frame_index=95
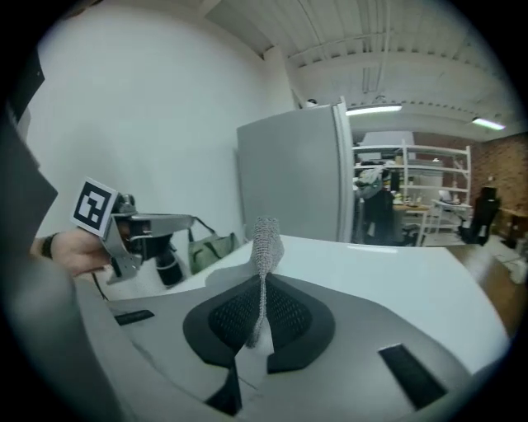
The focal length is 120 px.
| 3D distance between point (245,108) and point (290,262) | 114.4 centimetres |
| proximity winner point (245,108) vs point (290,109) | point (245,108) |
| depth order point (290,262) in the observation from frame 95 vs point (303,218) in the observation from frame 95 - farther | point (303,218) in the observation from frame 95 |
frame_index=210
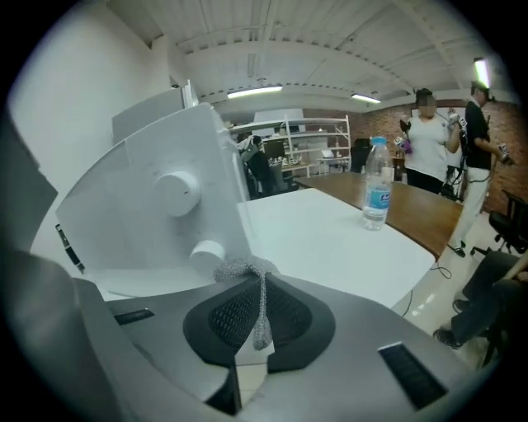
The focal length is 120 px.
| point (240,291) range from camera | 7.2 centimetres |
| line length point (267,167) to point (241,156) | 35.4 centimetres |
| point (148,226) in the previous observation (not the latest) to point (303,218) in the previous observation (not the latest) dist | 57.0 centimetres |
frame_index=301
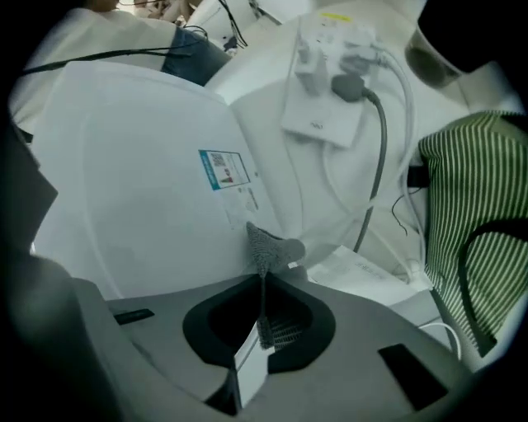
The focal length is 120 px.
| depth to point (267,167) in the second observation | 152.4 centimetres |
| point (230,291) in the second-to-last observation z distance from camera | 7.0 centimetres |
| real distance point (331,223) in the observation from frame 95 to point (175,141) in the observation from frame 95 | 84.2 centimetres |
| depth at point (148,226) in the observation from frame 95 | 13.6 centimetres |
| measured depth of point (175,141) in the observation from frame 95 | 48.6 centimetres |
